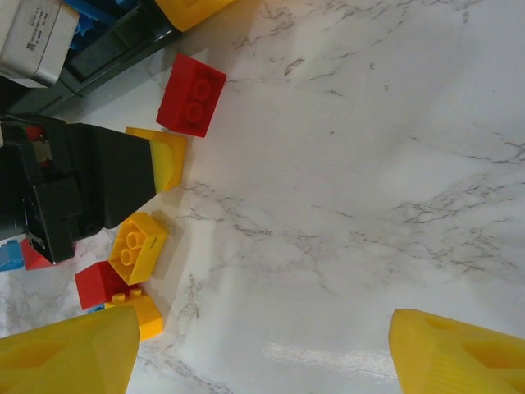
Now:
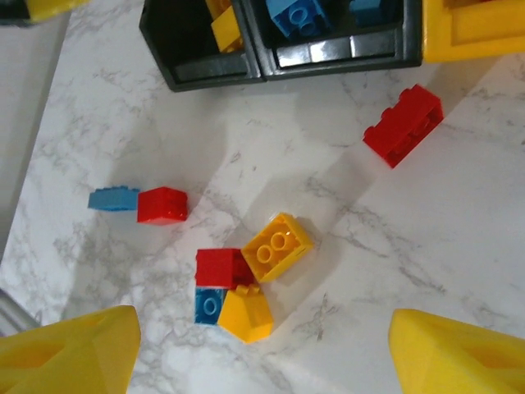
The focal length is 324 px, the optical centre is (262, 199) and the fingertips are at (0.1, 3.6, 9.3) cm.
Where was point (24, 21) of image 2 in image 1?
out of view
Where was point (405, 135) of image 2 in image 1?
[183, 103]
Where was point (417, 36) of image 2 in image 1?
[158, 11]
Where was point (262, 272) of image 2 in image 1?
[128, 275]
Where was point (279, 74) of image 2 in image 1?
[84, 86]
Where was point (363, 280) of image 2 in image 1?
[213, 248]
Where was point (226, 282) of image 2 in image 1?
[101, 296]
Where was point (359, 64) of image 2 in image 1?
[134, 53]
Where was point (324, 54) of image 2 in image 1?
[106, 54]
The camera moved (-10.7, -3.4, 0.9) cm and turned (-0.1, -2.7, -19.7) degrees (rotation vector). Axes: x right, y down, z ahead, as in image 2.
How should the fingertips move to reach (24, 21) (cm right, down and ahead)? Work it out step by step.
In image 1: out of view, so can't triangulate
Depth ≈ 17.8 cm
Right of the camera ≈ -13.2 cm
Down from the camera ≈ -9.9 cm
From the fingertips = (right, down, depth) − fingertips = (-13.2, -9.9, 17.8) − (0.1, 3.6, 9.3) = (-13.3, -13.5, 8.5) cm
Between the fingers? no
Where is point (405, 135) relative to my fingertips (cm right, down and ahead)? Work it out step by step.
In image 1: (183, 103)
Lens distortion: small
Without the rotation = (183, 103) rotated by (0.1, 2.7, 19.7) degrees = (235, 85)
Shift in x = 235 − 405 = -170 px
Pixels from centre = 235 − 262 = -27 px
Depth = (focal length × move right − pixels from centre × move ahead) ÷ shift = (324 × (-10.7) − (-27) × 0.9) ÷ (-170) = (-3466.8 − (-24.3)) ÷ (-170) = -3442.5 ÷ (-170) = 20.2 cm
Right of the camera ≈ 9.1 cm
Down from the camera ≈ -4.1 cm
From the fingertips = (right, down, depth) − fingertips = (9.1, -4.1, 20.2) − (0.1, 3.6, 9.3) = (9.0, -7.7, 10.9) cm
Between the fingers? no
